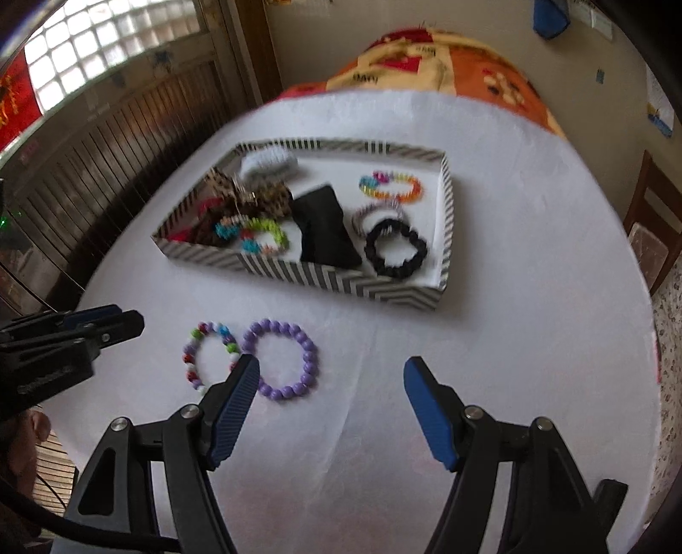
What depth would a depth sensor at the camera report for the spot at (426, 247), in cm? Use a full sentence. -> The spot at (426, 247) is at a depth of 23.4 cm.
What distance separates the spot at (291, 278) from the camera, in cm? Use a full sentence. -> Measured from the camera, the spot at (291, 278) is 23.6 cm away.
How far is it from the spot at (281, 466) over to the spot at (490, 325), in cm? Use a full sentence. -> The vector from the spot at (281, 466) to the spot at (490, 325) has a length of 20.7 cm.
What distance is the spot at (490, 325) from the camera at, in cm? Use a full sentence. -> Relative to the camera, the spot at (490, 325) sits at a depth of 19.8 cm.
